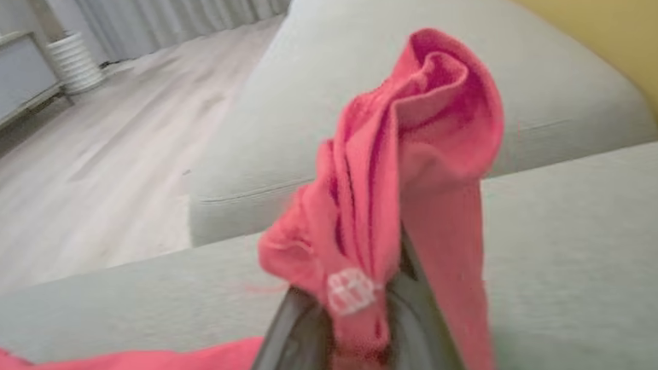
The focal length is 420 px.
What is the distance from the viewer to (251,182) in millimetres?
491

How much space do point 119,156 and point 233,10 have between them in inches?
81.60

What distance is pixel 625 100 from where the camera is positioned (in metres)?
0.42

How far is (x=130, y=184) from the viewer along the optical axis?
1456 millimetres

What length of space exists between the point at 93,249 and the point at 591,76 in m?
1.21

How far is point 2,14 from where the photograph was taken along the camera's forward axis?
2.72m

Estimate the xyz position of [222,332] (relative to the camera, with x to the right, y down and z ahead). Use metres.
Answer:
(-0.063, 0.088, 0.254)

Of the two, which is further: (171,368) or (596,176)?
(596,176)

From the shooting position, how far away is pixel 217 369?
0.20 metres

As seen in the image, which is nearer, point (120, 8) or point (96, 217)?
point (96, 217)

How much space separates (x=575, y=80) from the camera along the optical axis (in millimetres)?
451

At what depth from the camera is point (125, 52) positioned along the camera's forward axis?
3.56m

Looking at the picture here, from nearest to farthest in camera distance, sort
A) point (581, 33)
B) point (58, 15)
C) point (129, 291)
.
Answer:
1. point (129, 291)
2. point (581, 33)
3. point (58, 15)

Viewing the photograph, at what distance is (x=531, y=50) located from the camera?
529 millimetres

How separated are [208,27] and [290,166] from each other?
3325 mm

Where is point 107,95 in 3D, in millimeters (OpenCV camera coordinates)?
(-1377, -563, 2702)

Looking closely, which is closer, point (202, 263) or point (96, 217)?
point (202, 263)

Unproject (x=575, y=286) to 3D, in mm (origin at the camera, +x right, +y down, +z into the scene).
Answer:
(126, 52, 206)

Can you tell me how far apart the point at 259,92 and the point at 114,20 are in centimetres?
337.0

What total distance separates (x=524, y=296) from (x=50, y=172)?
201.9 cm

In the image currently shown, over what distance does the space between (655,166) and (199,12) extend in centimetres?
360.7

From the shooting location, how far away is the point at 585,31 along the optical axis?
0.57 metres

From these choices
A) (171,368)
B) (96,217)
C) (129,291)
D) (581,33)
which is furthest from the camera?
(96,217)
